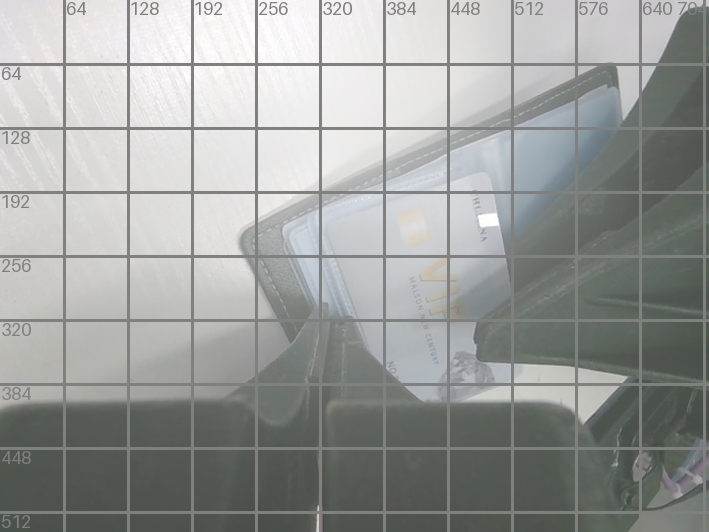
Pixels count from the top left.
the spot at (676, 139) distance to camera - 13.4 cm.
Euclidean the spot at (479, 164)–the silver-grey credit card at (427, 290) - 4.6 cm.
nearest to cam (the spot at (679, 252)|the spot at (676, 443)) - The spot at (679, 252).
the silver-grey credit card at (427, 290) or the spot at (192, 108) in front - The spot at (192, 108).
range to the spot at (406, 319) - 14.8 cm.
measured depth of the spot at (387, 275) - 14.2 cm.
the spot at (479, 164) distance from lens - 14.7 cm.
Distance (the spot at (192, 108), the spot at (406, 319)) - 9.2 cm.
